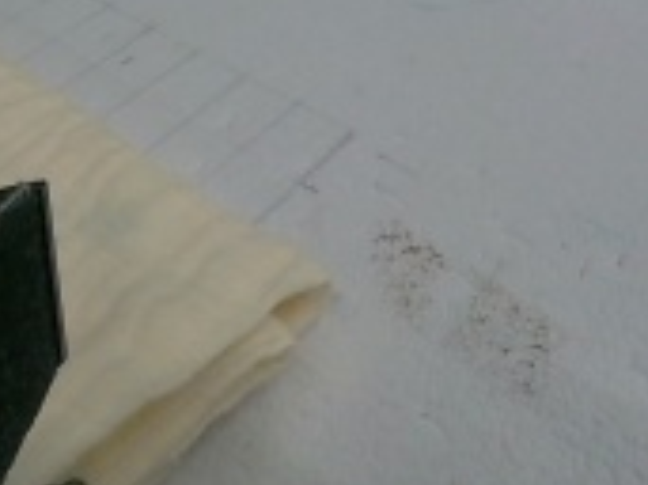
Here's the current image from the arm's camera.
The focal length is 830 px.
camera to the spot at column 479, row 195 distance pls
Estimated at 21.1 centimeters.

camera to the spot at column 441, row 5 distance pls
Estimated at 26.4 centimeters.

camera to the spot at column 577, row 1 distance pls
Estimated at 26.8 centimeters.

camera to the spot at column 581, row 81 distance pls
Estimated at 24.1 centimeters.

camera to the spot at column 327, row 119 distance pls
Estimated at 22.9 centimeters.

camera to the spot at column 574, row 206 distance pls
Estimated at 20.9 centimeters.

